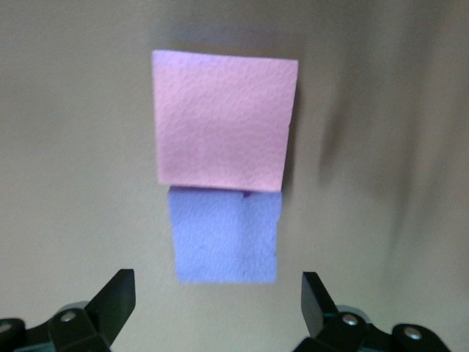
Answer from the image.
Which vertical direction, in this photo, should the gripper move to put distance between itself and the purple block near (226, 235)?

Down

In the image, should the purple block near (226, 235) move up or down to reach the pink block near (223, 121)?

Up

